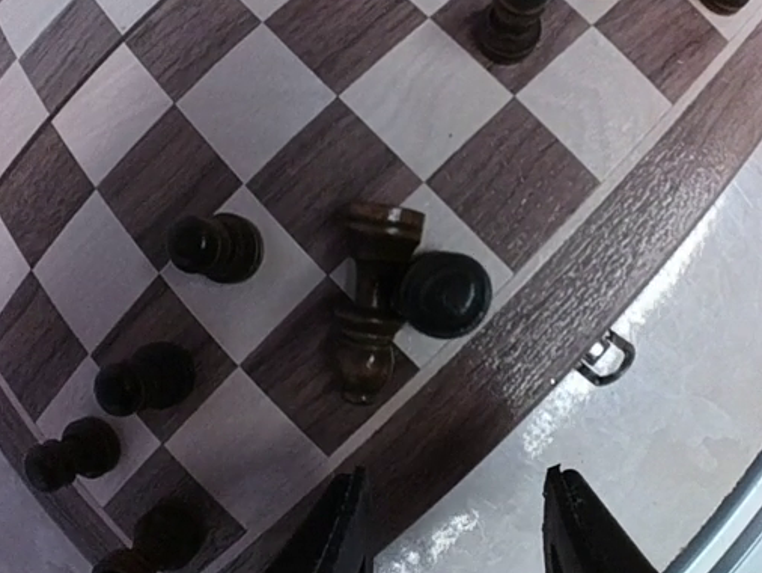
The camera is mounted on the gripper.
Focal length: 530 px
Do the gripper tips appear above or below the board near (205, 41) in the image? below
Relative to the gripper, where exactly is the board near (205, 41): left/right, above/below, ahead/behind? 6.4 cm left, 7.7 cm up, 6.9 cm forward
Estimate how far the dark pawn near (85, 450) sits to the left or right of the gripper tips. 8.9 cm left
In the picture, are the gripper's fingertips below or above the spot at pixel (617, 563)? above
